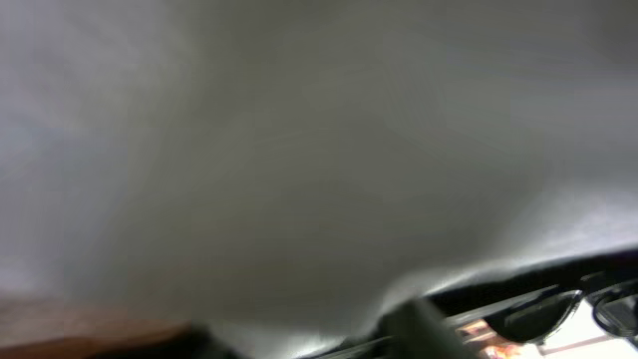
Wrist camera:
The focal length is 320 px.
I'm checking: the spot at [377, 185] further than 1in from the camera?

Yes.

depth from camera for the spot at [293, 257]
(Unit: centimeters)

About 7.4cm.

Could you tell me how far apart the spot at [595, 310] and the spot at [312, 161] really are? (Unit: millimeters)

I'd say 271mm.

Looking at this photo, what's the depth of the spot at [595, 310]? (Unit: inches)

About 8.9in from the camera.

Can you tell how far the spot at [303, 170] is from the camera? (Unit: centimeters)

The camera is 6.3cm from the spot at [303, 170].

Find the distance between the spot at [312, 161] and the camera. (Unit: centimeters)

About 6.3cm.

